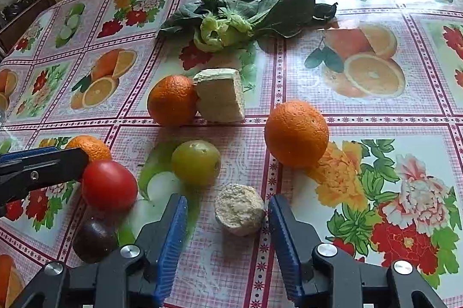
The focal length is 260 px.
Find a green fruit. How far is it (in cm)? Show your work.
Location: (195, 161)
Opposite edges: (171, 156), (220, 169)
Size in the image = sqrt((220 - 171)^2 + (169 - 156)^2) = 51 px
True size: about 2.7 cm
Distance from the camera = focal length * true size / size in the image = 260 * 2.7 / 51 = 13.8 cm
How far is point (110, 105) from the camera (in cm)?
21.9
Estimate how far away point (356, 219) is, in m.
0.115
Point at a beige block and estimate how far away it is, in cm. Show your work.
Location: (220, 94)
Opposite edges: (215, 68), (223, 124)
Size in the image = sqrt((223 - 215)^2 + (124 - 68)^2) = 57 px
True size: about 3.5 cm
Distance from the camera = focal length * true size / size in the image = 260 * 3.5 / 57 = 16.0 cm
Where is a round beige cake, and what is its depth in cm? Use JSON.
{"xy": [240, 209], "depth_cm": 11.5}
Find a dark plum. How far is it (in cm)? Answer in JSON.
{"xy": [95, 240], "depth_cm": 11.7}
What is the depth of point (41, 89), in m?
0.292
